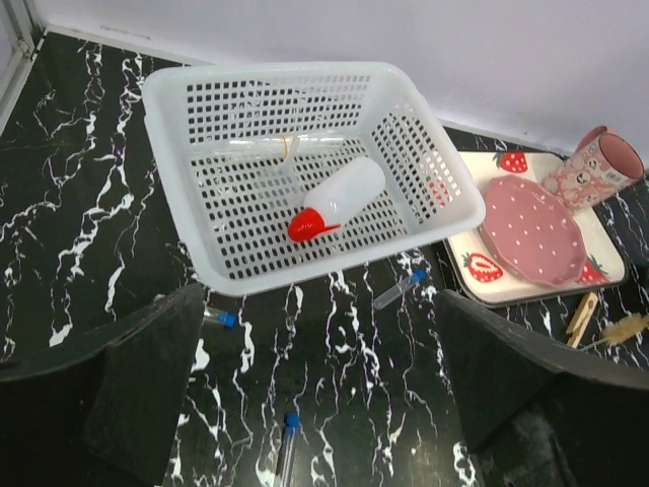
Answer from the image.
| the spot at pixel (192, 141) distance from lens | 49cm |
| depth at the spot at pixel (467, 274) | 55cm |
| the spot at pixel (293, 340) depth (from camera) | 44cm |
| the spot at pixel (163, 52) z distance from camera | 57cm |
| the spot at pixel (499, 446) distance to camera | 10cm |
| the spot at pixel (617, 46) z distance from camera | 59cm |
